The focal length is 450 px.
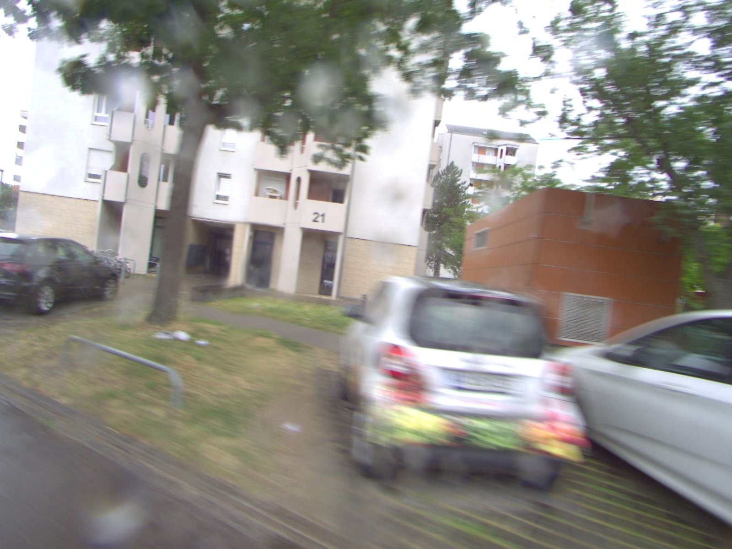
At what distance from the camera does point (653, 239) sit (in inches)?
406

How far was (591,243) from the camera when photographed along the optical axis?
10.3 m

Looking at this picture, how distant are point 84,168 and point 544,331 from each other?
2374cm

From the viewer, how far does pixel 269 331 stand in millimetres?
9189

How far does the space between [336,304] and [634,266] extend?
11639mm

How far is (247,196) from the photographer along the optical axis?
23.2 m

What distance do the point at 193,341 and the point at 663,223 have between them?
9.31 meters

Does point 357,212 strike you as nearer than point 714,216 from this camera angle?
No

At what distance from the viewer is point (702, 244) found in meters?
8.61

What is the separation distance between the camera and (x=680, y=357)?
3772mm

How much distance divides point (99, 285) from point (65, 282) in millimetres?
1594

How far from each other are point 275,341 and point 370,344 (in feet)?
15.4

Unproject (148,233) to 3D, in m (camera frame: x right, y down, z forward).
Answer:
(-10.35, -1.90, 21.17)

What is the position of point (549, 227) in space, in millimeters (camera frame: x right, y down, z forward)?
(4087, -1013, 10301)

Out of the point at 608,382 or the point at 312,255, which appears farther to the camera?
the point at 312,255

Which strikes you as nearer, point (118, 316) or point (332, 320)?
point (118, 316)

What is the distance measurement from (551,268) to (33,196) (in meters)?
23.2

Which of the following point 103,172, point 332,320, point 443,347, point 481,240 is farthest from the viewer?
point 103,172

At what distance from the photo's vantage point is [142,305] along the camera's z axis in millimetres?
10525

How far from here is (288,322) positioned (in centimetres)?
1095

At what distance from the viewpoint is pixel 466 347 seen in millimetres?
3277

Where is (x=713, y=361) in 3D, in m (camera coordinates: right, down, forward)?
(2.95, 0.71, 3.93)

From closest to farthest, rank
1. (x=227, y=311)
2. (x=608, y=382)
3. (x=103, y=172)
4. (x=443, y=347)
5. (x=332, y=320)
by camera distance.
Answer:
1. (x=443, y=347)
2. (x=608, y=382)
3. (x=227, y=311)
4. (x=332, y=320)
5. (x=103, y=172)
